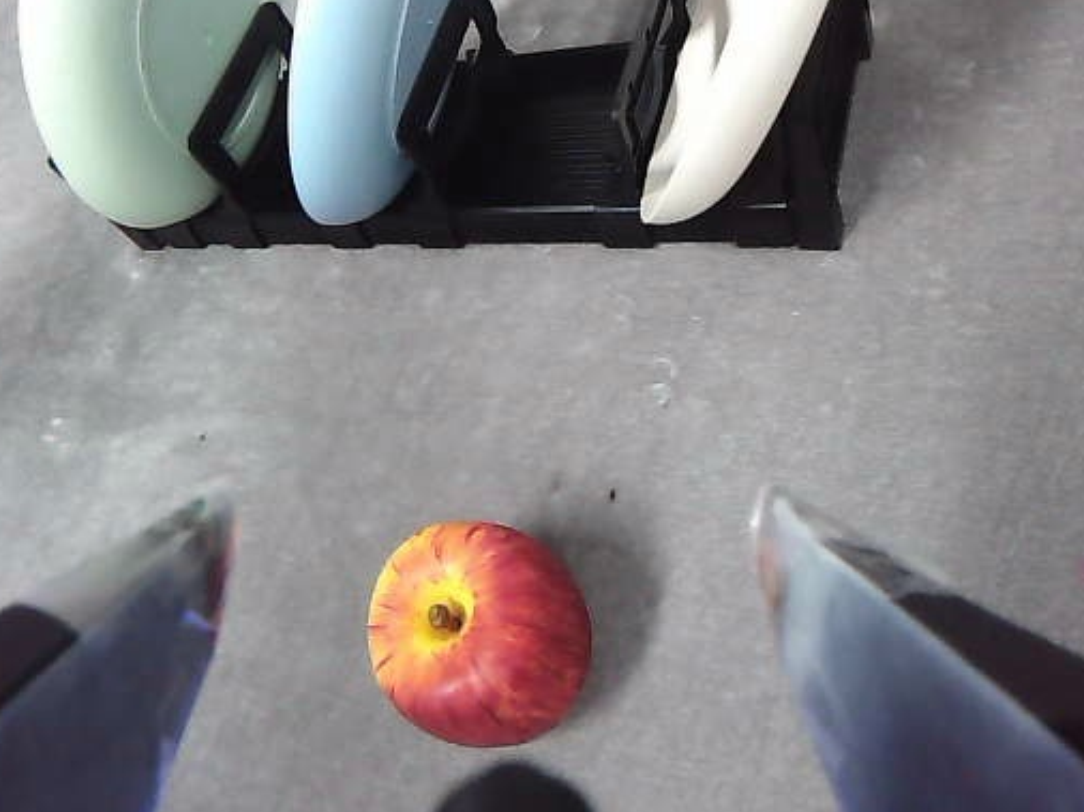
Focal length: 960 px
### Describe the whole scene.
A gripper's two fingers reach in from the lower corners over a grey surface, with a red and yellow apple between them. At the top, a black rack holds pale green, light blue and cream dishes standing on edge, with an empty gap between the blue and cream ones.

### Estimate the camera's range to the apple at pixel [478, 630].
29.4 centimeters

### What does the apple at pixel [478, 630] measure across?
7.2 centimeters

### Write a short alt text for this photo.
A red and yellow apple lies on a grey surface between two gripper fingers, with a black rack of pastel dishes behind it.

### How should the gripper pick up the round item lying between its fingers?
Centre the fingers on either side of it and close them gently so it doesn't roll away.

